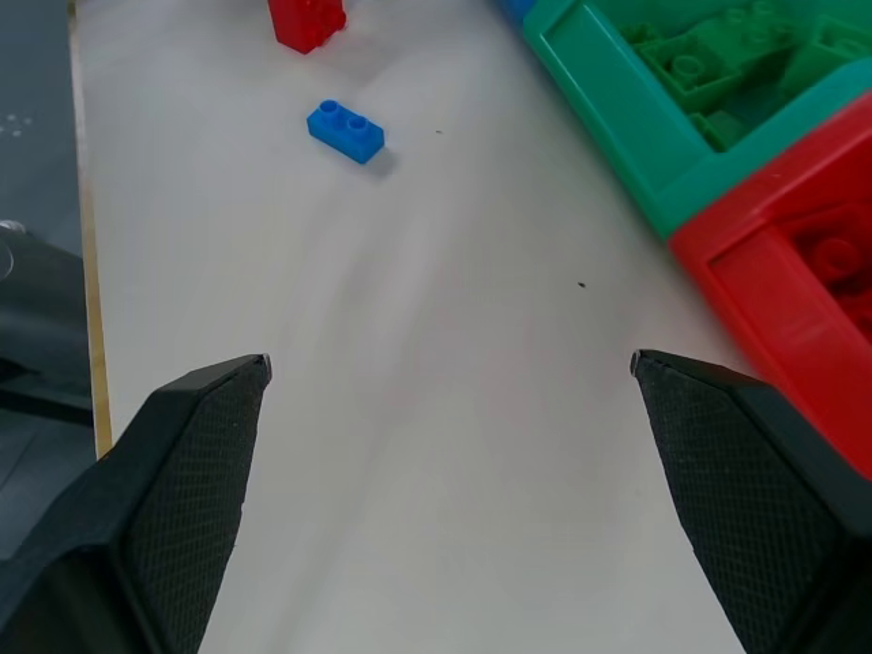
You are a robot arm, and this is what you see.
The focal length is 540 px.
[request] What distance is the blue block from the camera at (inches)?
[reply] Roughly 9.1 inches
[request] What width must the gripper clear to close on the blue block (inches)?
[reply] Roughly 0.7 inches
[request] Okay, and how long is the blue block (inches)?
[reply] Roughly 1.3 inches
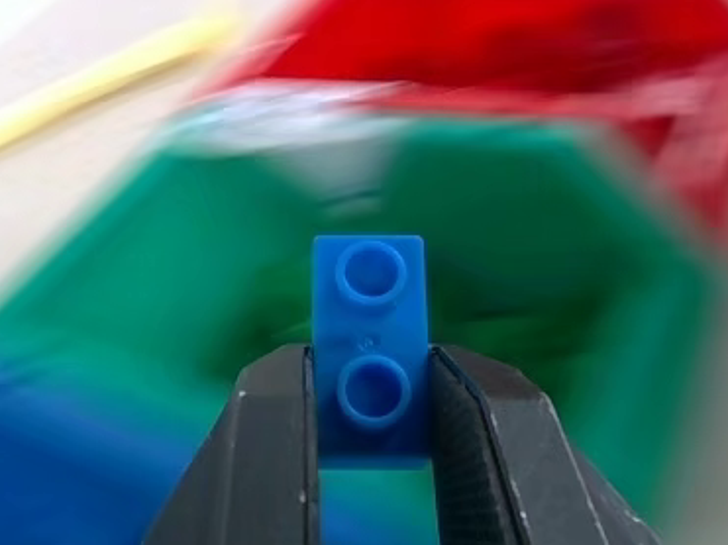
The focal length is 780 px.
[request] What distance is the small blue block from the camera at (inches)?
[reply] Roughly 3.8 inches
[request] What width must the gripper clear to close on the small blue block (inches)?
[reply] Roughly 0.6 inches
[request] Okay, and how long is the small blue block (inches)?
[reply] Roughly 1.1 inches
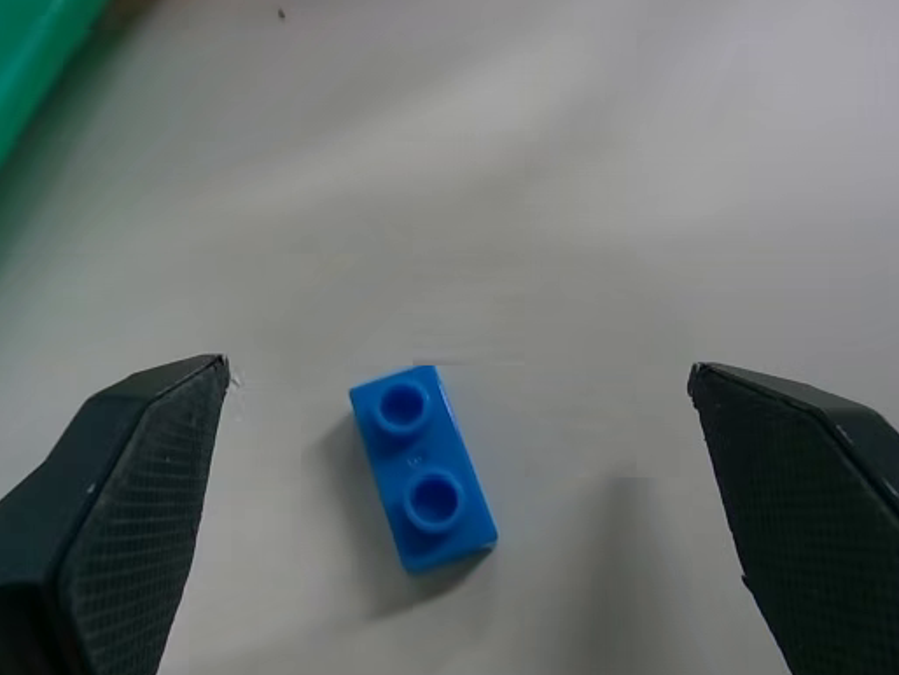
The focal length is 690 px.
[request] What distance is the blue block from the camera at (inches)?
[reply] Roughly 4.8 inches
